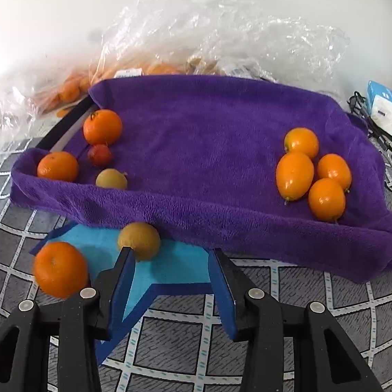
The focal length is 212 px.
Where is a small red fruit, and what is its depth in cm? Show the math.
Location: (99, 155)
Endpoints: (92, 163), (108, 146)
Size in pixels = sqrt((108 - 92)^2 + (163 - 146)^2) = 23 px
Real size ≈ 2.1 cm
Distance from the camera = focal length * real size / size in pixels = 212 * 2.1 / 23 = 19.4 cm
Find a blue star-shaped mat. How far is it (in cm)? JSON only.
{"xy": [167, 267], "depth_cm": 13.5}
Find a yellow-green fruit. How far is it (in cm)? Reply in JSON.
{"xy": [139, 240], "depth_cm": 12.7}
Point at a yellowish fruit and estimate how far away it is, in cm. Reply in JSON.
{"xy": [112, 179], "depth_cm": 15.8}
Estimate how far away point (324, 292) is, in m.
0.105
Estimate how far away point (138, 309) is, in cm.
12.0
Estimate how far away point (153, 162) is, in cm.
19.0
